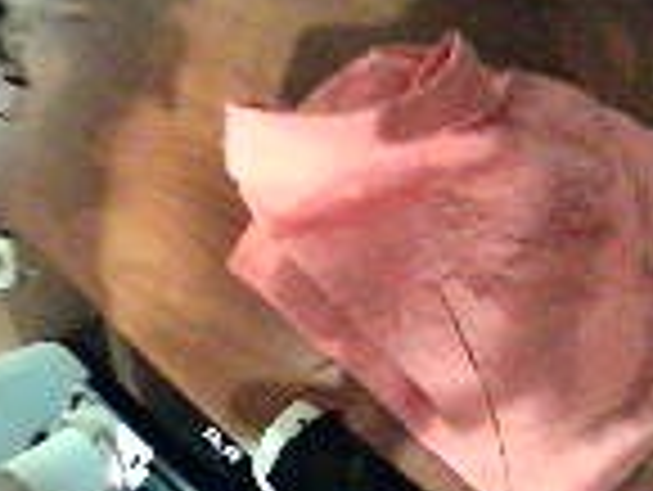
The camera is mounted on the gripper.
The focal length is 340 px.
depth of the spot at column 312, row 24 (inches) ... 8.6
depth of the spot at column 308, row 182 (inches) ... 6.0
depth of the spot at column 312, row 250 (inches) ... 6.4
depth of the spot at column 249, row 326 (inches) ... 8.9
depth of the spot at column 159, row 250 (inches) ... 9.1
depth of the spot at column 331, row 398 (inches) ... 8.7
